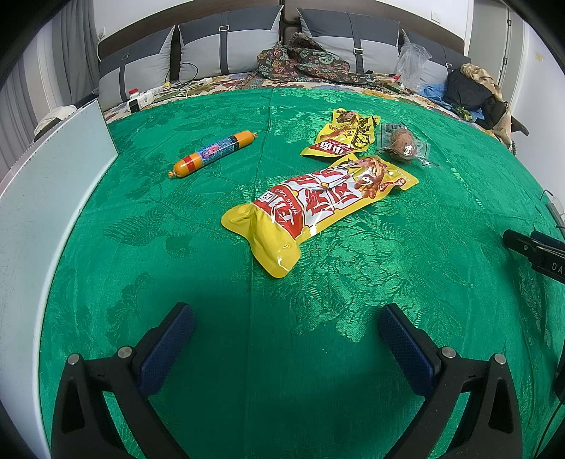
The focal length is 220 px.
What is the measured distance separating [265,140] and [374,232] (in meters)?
0.154

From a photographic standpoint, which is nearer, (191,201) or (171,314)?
(171,314)

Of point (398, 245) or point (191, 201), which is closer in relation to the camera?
point (398, 245)

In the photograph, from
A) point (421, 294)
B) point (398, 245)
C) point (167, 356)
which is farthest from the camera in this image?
point (398, 245)

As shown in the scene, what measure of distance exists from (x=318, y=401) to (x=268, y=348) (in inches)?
1.50

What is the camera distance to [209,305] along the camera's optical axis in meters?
0.114

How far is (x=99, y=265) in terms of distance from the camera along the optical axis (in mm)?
125

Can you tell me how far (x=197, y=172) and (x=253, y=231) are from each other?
106mm

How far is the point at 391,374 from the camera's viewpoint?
89mm

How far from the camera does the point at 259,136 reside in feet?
0.737

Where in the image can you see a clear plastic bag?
(413, 63)

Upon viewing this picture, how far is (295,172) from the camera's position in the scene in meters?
0.183

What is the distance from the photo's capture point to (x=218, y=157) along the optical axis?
0.194m

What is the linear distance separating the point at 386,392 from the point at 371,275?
0.070 metres

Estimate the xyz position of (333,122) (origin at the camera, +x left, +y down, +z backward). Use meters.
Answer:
(-0.063, -0.154, -0.243)

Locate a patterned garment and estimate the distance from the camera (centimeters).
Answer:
(303,63), 74.1 centimeters

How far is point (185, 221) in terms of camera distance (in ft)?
0.492

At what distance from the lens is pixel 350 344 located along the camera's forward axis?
10.1 cm

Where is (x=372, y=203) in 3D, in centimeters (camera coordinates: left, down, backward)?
(-7.0, -3.0, -16.1)
